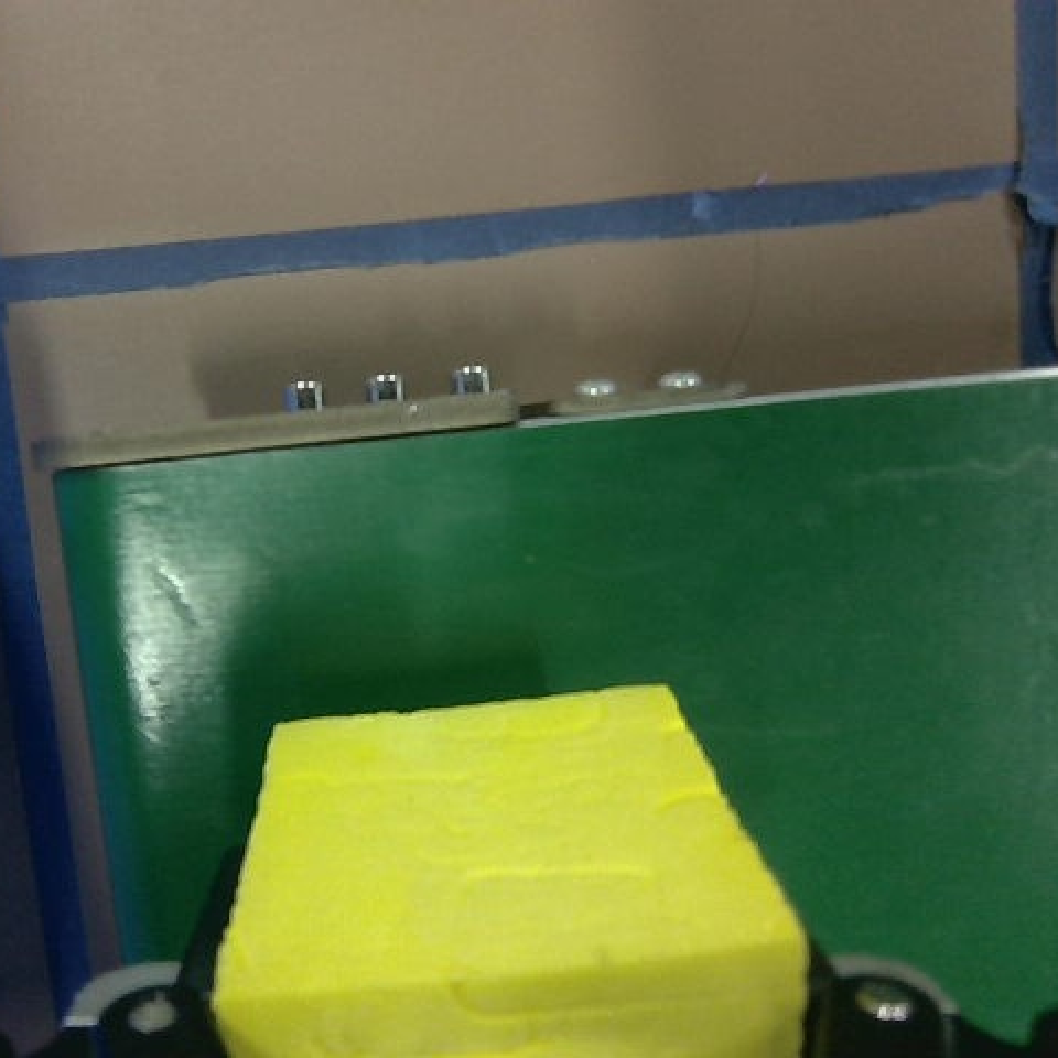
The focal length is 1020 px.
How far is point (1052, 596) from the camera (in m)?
0.179
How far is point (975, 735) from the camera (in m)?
0.181
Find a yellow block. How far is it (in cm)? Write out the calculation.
Pixel: (532, 880)
Edge pixels: (243, 872), (768, 872)
Size in the image = 768 - 243 = 525 px
Actual size ~ 6.4 cm
Distance from the camera = focal length * actual size / size in the image = 1020 * 6.4 / 525 = 12.4 cm
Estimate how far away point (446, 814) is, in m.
0.134
